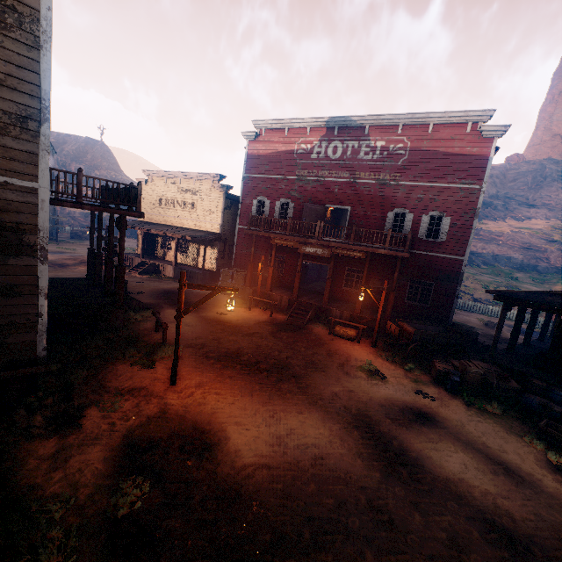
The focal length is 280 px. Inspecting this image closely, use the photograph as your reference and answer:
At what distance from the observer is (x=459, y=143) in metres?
15.9

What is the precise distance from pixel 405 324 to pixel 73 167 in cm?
7610

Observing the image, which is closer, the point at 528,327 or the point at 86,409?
the point at 86,409

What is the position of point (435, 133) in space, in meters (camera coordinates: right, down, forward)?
(8.96, -8.61, 16.34)

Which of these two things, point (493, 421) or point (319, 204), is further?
point (319, 204)

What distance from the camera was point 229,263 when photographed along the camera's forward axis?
83.3ft

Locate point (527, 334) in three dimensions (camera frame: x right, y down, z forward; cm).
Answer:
(1266, 273, 1445)

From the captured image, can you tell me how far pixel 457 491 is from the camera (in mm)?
5953

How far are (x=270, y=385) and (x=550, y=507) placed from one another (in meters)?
6.88

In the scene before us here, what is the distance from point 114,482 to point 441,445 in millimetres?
7560

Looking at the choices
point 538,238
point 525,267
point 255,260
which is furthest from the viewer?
point 538,238

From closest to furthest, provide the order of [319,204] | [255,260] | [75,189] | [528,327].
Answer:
[528,327] < [319,204] < [255,260] < [75,189]

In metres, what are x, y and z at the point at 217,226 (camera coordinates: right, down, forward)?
(-5.32, -4.51, 23.48)

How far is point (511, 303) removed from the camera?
11031 mm

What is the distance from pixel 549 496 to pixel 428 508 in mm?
3158

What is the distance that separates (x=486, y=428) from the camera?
8461mm

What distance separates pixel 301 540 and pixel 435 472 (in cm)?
371

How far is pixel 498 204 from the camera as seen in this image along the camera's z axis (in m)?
59.8

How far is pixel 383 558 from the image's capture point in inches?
175

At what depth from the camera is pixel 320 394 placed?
894 cm

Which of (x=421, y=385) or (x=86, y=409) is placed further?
(x=421, y=385)

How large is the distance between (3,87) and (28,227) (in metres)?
2.57

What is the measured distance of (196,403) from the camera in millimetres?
7594
